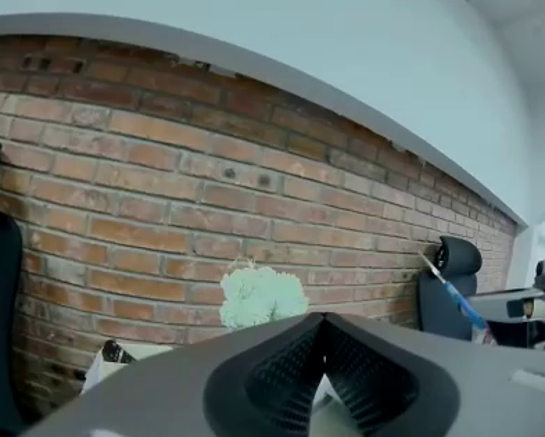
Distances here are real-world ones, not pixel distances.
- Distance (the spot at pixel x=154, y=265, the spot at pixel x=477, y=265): 1.210 meters
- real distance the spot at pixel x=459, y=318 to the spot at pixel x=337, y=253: 0.686 meters
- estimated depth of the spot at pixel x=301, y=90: 0.442 meters
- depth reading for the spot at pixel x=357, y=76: 0.402 meters
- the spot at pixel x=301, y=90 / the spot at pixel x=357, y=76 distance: 0.137 meters
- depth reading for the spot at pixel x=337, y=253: 0.590 meters
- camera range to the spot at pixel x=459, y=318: 0.626 meters
